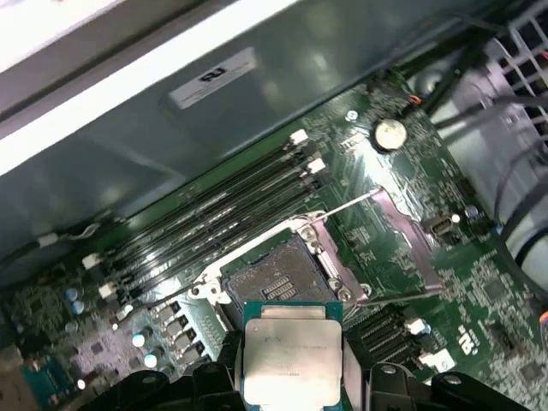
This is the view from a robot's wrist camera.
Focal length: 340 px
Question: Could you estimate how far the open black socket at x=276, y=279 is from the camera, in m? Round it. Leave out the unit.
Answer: 0.22

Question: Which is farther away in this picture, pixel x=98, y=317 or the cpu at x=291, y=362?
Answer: pixel x=98, y=317

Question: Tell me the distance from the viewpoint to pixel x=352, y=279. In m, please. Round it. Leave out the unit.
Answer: 0.21

